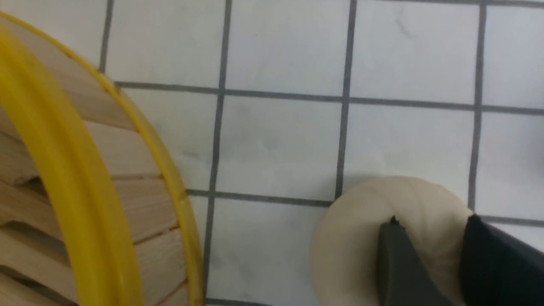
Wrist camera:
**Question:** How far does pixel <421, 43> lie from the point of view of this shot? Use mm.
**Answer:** 145 millimetres.

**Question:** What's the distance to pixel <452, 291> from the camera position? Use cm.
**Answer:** 11.3 centimetres.

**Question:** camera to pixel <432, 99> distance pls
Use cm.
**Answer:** 14.3 centimetres.

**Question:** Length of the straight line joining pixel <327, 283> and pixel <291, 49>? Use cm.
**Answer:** 8.7 centimetres.

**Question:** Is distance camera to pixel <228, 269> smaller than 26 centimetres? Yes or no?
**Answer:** Yes.

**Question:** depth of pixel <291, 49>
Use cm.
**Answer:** 15.0 centimetres.

